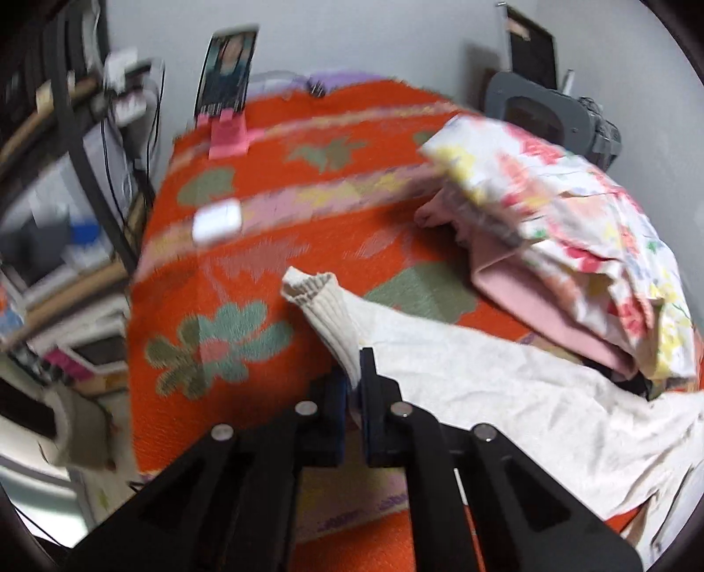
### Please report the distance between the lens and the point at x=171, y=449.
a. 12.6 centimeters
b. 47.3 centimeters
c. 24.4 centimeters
a

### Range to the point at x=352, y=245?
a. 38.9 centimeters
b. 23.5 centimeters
b

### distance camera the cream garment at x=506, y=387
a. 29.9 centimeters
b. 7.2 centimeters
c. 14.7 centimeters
c

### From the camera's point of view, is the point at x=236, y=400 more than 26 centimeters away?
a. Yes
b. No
b

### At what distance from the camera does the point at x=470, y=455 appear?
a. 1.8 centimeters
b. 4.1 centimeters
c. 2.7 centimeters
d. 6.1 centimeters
d

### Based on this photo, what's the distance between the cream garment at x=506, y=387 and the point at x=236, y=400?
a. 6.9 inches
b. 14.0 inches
a

